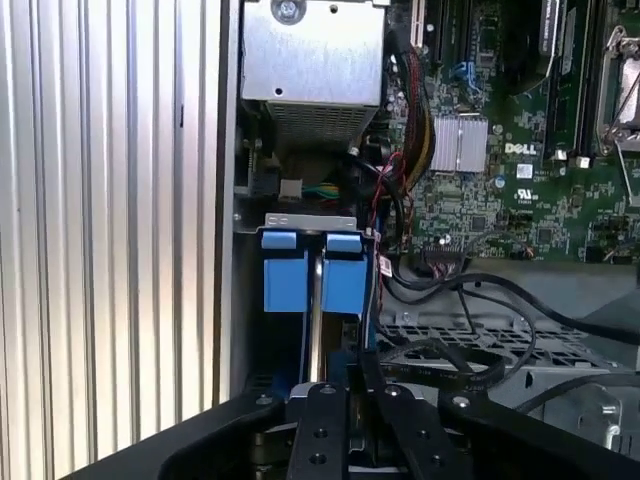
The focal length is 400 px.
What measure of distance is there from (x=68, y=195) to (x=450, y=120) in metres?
0.322

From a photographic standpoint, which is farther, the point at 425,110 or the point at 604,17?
the point at 604,17

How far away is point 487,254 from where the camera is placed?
335 millimetres

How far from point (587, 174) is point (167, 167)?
0.356m

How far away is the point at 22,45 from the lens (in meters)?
0.322

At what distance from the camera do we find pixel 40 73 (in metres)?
0.324

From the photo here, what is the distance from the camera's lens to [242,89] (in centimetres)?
17.5

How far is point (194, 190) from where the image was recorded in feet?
1.113

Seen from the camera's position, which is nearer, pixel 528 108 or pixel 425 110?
pixel 425 110

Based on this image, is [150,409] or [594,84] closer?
[594,84]

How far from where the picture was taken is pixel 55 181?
1.083 feet

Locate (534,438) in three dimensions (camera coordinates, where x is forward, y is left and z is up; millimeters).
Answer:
(83, -46, -41)

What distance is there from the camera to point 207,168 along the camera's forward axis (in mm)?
338

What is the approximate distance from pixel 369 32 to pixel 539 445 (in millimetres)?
167

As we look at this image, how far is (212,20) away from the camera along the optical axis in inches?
12.95

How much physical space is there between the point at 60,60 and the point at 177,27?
3.94 inches

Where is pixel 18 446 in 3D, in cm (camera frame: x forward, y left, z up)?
(34.5, 26.4, -17.7)

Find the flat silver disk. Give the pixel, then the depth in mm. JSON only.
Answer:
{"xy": [315, 319], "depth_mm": 201}
